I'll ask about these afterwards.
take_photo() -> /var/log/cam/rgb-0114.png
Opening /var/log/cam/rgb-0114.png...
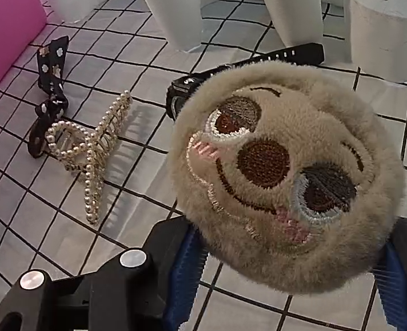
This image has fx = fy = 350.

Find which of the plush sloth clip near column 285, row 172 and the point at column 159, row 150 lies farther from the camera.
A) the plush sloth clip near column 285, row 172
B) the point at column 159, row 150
B
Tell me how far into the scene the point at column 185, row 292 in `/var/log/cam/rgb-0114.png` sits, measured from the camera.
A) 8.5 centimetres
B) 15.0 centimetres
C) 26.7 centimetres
A
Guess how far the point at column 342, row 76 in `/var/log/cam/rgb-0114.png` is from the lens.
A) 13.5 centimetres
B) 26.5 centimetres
B
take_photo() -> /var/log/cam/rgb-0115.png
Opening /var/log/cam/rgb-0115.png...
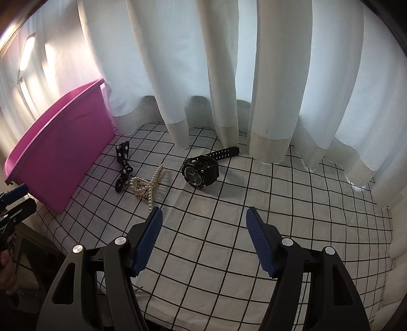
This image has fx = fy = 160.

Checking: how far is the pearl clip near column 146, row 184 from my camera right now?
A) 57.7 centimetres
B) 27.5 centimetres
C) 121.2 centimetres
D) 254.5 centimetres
B
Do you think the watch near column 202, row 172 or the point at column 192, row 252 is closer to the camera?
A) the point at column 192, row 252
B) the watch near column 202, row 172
A
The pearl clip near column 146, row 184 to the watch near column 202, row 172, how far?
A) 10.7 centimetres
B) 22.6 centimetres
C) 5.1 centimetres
A
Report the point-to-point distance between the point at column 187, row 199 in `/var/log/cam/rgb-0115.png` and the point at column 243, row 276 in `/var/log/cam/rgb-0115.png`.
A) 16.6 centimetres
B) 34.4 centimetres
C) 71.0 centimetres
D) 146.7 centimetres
A
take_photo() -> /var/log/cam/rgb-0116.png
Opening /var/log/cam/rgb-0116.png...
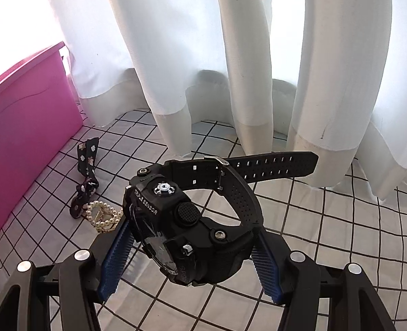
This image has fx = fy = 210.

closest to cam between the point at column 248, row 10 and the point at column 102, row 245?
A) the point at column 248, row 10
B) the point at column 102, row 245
B
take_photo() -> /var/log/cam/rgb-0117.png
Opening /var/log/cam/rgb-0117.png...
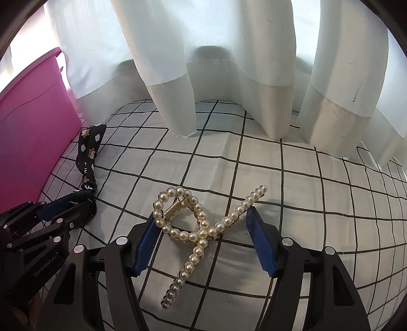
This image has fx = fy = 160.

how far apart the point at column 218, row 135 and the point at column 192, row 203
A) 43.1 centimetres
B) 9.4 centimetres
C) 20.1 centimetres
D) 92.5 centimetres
B
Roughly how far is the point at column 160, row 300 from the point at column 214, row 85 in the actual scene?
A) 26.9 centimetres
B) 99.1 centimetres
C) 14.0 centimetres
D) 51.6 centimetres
A
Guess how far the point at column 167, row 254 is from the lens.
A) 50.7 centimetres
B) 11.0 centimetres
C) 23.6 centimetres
B
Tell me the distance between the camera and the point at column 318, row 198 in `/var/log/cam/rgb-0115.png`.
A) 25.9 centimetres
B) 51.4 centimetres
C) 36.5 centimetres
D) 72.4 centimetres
A
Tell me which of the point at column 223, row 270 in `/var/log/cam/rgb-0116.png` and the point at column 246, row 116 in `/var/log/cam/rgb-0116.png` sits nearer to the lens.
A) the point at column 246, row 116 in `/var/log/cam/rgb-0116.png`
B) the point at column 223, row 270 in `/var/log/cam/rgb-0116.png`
B
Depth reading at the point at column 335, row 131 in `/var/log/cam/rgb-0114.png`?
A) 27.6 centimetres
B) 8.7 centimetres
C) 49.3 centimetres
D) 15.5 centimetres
B
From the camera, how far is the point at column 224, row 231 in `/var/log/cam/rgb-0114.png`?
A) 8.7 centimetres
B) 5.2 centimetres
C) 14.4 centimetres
A
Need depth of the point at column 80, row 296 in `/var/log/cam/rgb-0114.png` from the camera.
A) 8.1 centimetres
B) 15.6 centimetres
A
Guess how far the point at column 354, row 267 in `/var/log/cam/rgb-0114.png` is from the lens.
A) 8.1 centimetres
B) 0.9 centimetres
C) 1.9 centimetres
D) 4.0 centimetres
A
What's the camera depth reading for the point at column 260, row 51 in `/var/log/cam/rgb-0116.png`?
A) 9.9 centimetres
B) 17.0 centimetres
B
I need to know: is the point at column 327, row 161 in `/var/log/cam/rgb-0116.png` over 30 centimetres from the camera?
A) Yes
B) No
B
